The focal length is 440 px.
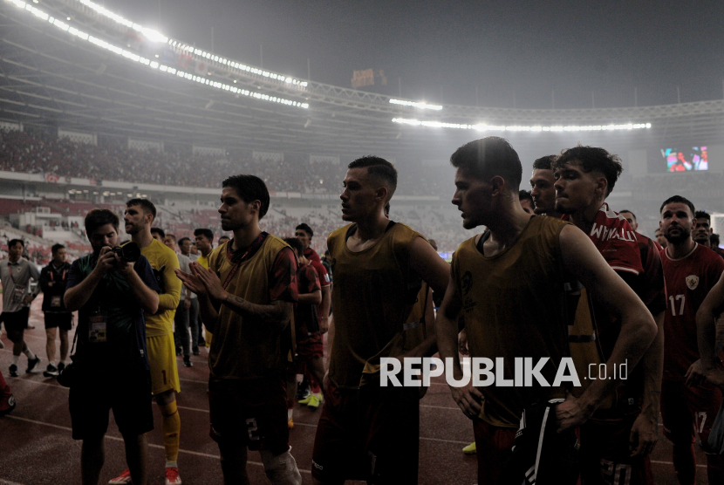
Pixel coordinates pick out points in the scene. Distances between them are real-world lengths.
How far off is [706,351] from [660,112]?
4114 centimetres

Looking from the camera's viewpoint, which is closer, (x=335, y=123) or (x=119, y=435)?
(x=119, y=435)

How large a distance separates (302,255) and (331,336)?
3054 millimetres

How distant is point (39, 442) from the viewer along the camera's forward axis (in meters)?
4.63

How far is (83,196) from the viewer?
30.2m

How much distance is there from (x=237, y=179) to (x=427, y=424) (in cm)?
375

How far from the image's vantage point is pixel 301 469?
3.97m

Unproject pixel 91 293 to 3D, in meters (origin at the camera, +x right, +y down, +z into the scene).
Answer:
(-1.77, 0.33, 2.91)

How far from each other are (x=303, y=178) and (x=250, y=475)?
38.5m

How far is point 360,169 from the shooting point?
270 cm

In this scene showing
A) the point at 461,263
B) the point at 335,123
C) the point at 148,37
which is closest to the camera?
the point at 461,263

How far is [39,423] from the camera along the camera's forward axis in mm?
5191

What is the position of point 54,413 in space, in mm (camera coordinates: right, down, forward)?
(-3832, 2125, 5531)

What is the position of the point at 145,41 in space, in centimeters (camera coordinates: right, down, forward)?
(-1158, -1074, 2372)

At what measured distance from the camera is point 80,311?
304 centimetres

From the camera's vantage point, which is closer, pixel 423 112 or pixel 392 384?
pixel 392 384

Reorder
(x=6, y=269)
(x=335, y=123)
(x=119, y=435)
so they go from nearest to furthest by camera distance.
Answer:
1. (x=119, y=435)
2. (x=6, y=269)
3. (x=335, y=123)

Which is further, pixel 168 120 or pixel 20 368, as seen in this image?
pixel 168 120

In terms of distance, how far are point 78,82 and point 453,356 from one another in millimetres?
30501

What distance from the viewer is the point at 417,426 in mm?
2377

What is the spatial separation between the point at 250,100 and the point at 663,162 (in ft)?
123

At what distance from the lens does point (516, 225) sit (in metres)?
1.85

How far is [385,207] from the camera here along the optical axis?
10.5 feet
